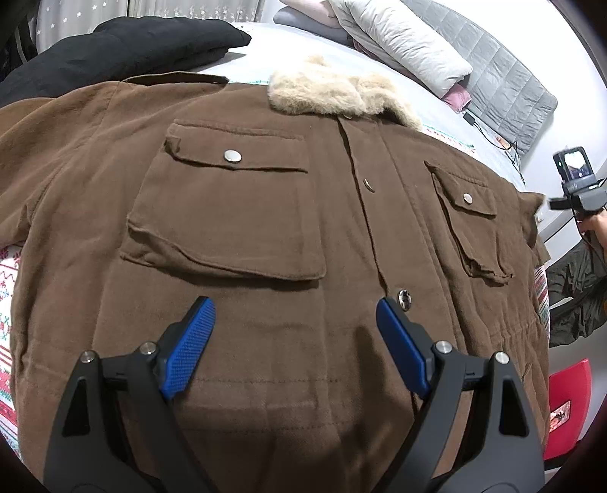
Prompt: For my depth test, please say which of the brown jacket seen at column 266, row 235 and the beige fur collar seen at column 334, row 93 is the farther object. Use a full sentence.
Response: Comparing how far the brown jacket seen at column 266, row 235 and the beige fur collar seen at column 334, row 93 are from the camera, the farther is the beige fur collar.

Prompt: For my depth test, please say which of the surface at column 229, row 379 and the surface at column 399, row 284 is the farther object. Use a full sentence.
Response: Comparing how far the surface at column 229, row 379 and the surface at column 399, row 284 are from the camera, the farther is the surface at column 399, row 284.

Prompt: For my depth test, please say which of the surface at column 116, row 139 and the surface at column 214, row 340 is the farther object. Use a full sentence.
Response: Comparing how far the surface at column 116, row 139 and the surface at column 214, row 340 are from the camera, the farther is the surface at column 116, row 139.

Prompt: For my depth test, please say which of the surface at column 141, row 158 and the surface at column 464, row 407 is the farther object. Use a full sentence.
Response: Comparing how far the surface at column 141, row 158 and the surface at column 464, row 407 are from the camera, the farther is the surface at column 141, row 158.

Prompt: the depth at the surface at column 214, row 107? Use a full sentence.
Response: The camera sees the surface at column 214, row 107 at a depth of 196 mm.

